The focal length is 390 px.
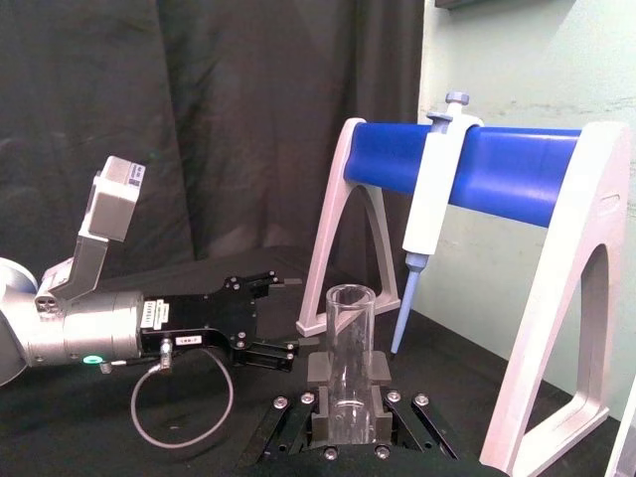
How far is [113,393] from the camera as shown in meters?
0.417

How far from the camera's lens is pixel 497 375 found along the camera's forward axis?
1.473 ft

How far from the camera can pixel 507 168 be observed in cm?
30.1

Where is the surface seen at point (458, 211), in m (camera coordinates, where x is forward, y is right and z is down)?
(0.850, 0.307, -0.061)

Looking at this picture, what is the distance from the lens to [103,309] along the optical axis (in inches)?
12.22

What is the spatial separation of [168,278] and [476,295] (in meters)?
0.641

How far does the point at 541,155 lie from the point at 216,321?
28.8 centimetres

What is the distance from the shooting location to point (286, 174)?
82.3 centimetres

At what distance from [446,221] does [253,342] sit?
66.3 centimetres

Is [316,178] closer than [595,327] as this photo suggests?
No

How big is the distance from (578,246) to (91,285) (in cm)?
33.6

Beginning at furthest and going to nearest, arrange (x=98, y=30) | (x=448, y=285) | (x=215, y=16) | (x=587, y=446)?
(x=448, y=285)
(x=215, y=16)
(x=98, y=30)
(x=587, y=446)

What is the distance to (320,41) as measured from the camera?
756mm

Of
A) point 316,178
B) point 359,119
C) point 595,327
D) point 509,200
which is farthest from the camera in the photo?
point 316,178

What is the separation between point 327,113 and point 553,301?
2.101 ft

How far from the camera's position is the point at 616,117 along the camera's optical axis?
0.572 m

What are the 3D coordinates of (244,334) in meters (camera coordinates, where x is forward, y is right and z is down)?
(0.334, -0.062, 0.081)

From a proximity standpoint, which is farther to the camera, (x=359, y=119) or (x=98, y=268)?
(x=359, y=119)

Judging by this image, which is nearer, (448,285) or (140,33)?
(140,33)

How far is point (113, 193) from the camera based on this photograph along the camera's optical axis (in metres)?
0.238

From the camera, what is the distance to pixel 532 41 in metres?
0.648

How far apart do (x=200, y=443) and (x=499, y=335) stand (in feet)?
2.259

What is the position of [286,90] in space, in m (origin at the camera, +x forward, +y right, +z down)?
(0.763, -0.060, -0.290)
